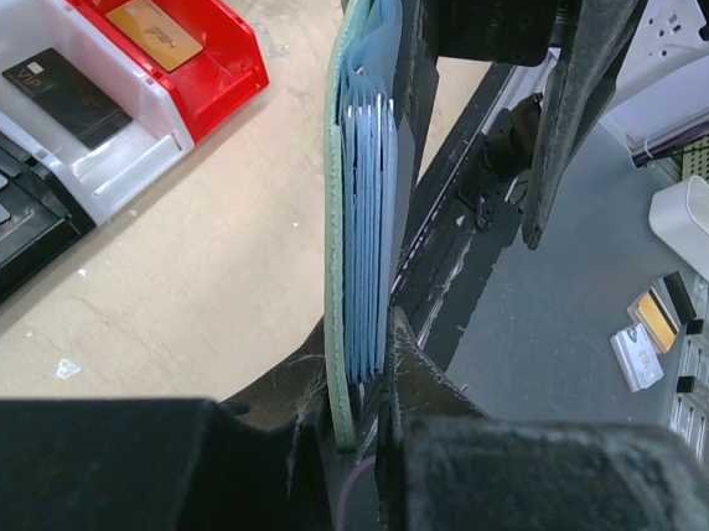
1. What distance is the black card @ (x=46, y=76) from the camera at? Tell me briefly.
Maybe 46.3 centimeters.
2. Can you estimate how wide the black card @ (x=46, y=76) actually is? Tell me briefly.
About 5.2 centimeters.
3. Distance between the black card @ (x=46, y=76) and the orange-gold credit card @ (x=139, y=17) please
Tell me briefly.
Best guess: 12.0 centimeters.
